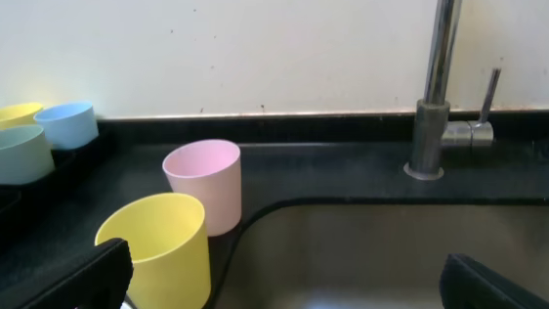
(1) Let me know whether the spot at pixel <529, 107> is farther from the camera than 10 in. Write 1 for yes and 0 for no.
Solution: 1
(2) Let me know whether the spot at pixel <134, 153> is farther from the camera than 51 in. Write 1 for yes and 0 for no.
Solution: 0
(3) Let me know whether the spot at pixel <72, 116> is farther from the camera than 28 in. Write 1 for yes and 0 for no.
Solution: 0
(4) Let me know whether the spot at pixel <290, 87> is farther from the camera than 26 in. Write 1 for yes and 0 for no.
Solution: 0
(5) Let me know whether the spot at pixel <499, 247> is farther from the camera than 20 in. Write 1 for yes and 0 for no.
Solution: 0
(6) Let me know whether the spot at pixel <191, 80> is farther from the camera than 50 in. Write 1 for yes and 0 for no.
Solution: 0
